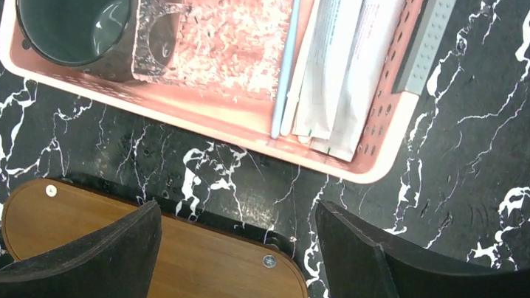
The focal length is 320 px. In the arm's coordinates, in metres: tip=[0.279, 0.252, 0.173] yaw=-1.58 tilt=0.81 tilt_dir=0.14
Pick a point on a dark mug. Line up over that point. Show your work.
Dark mug: at (76, 18)
Where the gripper would land: (259, 172)
Gap right in the picture ≈ -0.152 m
Gap up in the picture ≈ 0.137 m
Picture right, in the arm's axes = (cos(yaw), sin(yaw)) = (cos(-1.58), sin(-1.58)) = (-0.009, -1.000)
Picture up, in the arm's axes = (-sin(yaw), cos(yaw)) = (1.000, -0.009)
Move = gap right * picture right + gap up * picture up = -0.152 * (-0.009, -1.000) + 0.137 * (1.000, -0.009) = (0.138, 0.151) m
Target = tip + move = (0.279, 0.252) + (0.138, 0.151) = (0.417, 0.403) m
Distance to move = sqrt(0.138^2 + 0.151^2) = 0.205 m
Lined up before moving (within 0.02 m)? 0.205 >= 0.02, so no
